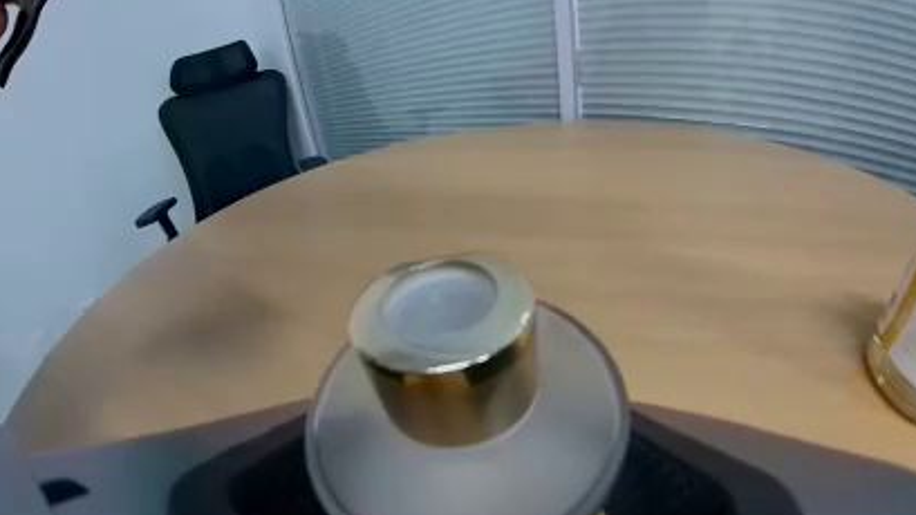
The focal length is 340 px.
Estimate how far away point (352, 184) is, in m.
0.457
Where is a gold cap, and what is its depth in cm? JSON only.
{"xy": [444, 332], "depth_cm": 5.5}
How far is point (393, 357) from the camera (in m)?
0.052
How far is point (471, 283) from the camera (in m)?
0.062
